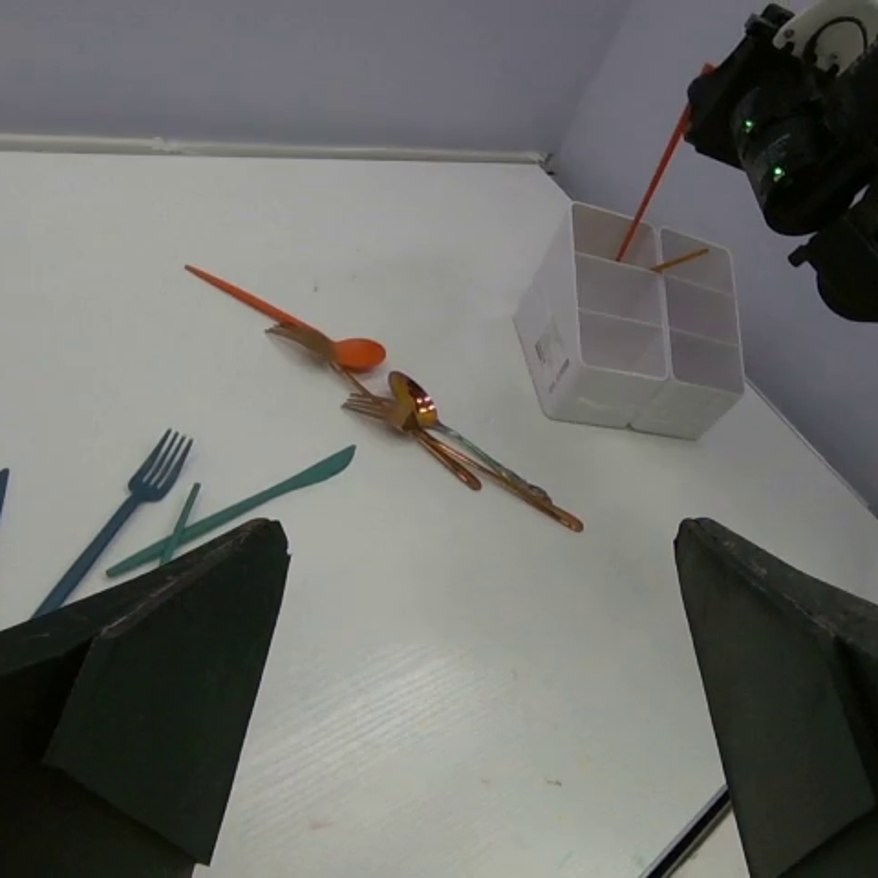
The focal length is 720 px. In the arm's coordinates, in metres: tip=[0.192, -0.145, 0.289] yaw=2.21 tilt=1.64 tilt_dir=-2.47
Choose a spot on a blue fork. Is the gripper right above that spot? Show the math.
Blue fork: at (150, 483)
Where the gripper would land: (254, 861)
Offset right in the image ≈ -0.110 m
Offset up in the image ≈ 0.196 m
Image right, in the arm's axes = (cos(yaw), sin(yaw)) = (cos(2.21), sin(2.21)) = (-0.597, 0.803)
Image up, in the arm's axes = (-sin(yaw), cos(yaw)) = (-0.803, -0.597)
Move = offset right × image right + offset up × image up = -0.110 × (-0.597, 0.803) + 0.196 × (-0.803, -0.597) = (-0.092, -0.205) m
New position = tip + move = (0.192, -0.145) + (-0.092, -0.205) = (0.100, -0.350) m
Distance to move = √((-0.092)² + (-0.205)²) = 0.225 m
Lined up (within 0.02 m)? 0.225 ≥ 0.02, so no
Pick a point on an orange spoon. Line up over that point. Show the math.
Orange spoon: at (359, 355)
Where the gripper would land: (254, 861)
Offset right in the image ≈ -0.005 m (as if seen from straight overhead; perspective puts the point's pixel right of the landing spot)
Offset up in the image ≈ 0.355 m
Image right, in the arm's axes = (cos(yaw), sin(yaw)) = (cos(2.21), sin(2.21)) = (-0.597, 0.803)
Image up, in the arm's axes = (-sin(yaw), cos(yaw)) = (-0.803, -0.597)
Move = offset right × image right + offset up × image up = -0.005 × (-0.597, 0.803) + 0.355 × (-0.803, -0.597) = (-0.282, -0.216) m
New position = tip + move = (0.192, -0.145) + (-0.282, -0.216) = (-0.090, -0.361) m
Distance to move = √((-0.282)² + (-0.216)²) = 0.355 m
Already lined up (within 0.02 m)? 0.355 ≥ 0.02, so no
